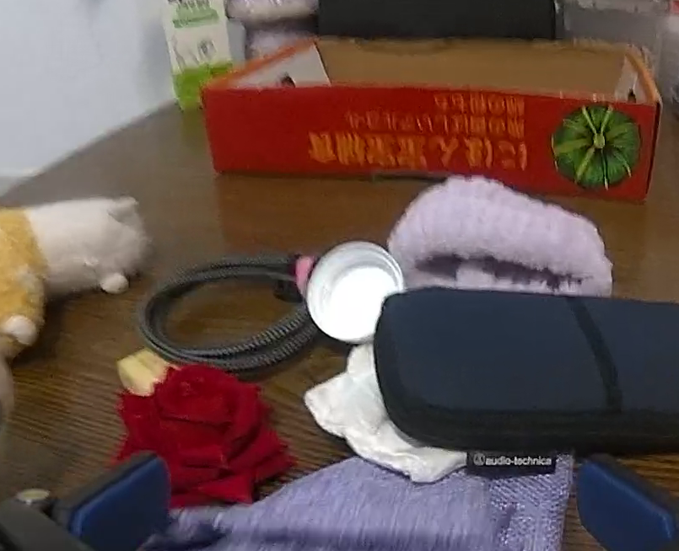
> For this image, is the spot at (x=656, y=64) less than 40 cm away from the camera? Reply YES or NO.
NO
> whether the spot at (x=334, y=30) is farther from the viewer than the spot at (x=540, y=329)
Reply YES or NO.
YES
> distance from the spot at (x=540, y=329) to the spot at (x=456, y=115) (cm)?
22.8 cm
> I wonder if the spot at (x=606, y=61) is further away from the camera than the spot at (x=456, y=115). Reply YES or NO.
YES
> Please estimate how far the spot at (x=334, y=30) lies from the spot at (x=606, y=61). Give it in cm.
29.7 cm
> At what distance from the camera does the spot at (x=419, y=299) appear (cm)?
22.6 cm
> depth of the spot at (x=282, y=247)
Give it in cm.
36.6 cm
